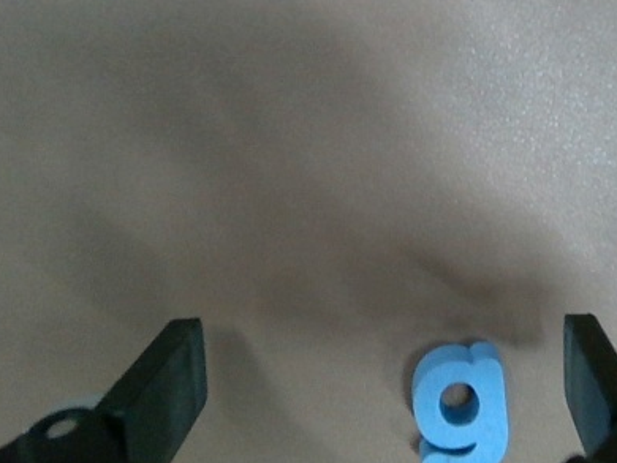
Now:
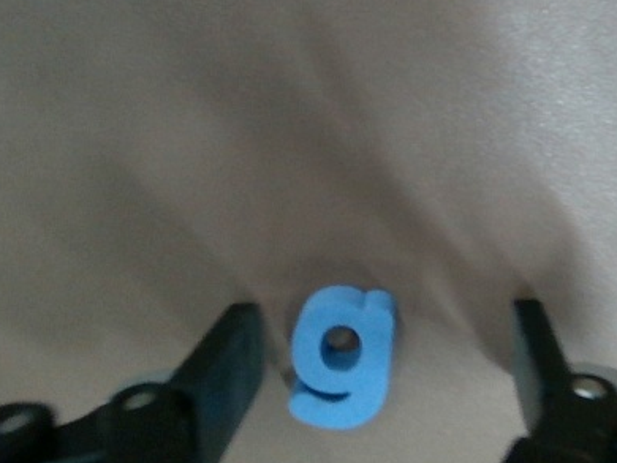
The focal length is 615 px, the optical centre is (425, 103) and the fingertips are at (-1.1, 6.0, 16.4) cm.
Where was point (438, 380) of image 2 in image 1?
[550, 413]
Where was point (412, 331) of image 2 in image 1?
[517, 373]
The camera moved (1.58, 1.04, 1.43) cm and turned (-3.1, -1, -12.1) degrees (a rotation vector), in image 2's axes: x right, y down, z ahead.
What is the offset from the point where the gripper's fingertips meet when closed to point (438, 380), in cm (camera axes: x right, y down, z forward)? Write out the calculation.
Same point in image 1: (550, 413)
Lens distortion: small
Without the rotation = (550, 413) rotated by (3.1, 1, 12.1) degrees = (495, 393)
Disparity in x = 495 - 438 = 57 px
Pixels from centre = 495 - 425 = 70 px
Depth = (focal length * move right - pixels from centre * move ahead) / disparity = (615 * 1.58 - 70 * 1.43) / 57 = (971.7 - 100.1) / 57 = 871.6 / 57 = 15.3 cm
Right of the camera = (x - centre x) * depth / focal length = (438 - 425) * 15.3 / 615 = 0.3 cm
Down from the camera = (y - centre y) * depth / focal length = (380 - 103) * 15.3 / 615 = 6.9 cm
Offset = (right, down, depth) - fingertips = (0.3, 6.9, 15.3) - (-1.1, 6.0, 16.4) = (1.4, 0.9, -1.1) cm
Between the fingers? yes
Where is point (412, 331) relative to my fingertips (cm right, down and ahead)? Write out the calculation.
Same point in image 1: (517, 373)
Lens distortion: small
Without the rotation = (517, 373) rotated by (3.1, 1, 12.1) degrees = (472, 349)
Disparity in x = 472 - 412 = 60 px
Pixels from centre = 472 - 425 = 47 px
Depth = (focal length * move right - pixels from centre * move ahead) / disparity = (615 * 1.58 - 47 * 1.43) / 60 = (971.7 - 67.21) / 60 = 904.49 / 60 = 15.1 cm
Right of the camera = (x - centre x) * depth / focal length = (412 - 425) * 15.1 / 615 = -0.3 cm
Down from the camera = (y - centre y) * depth / focal length = (331 - 103) * 15.1 / 615 = 5.6 cm
Offset = (right, down, depth) - fingertips = (-0.3, 5.6, 15.1) - (-1.1, 6.0, 16.4) = (0.8, -0.4, -1.3) cm
Between the fingers? yes
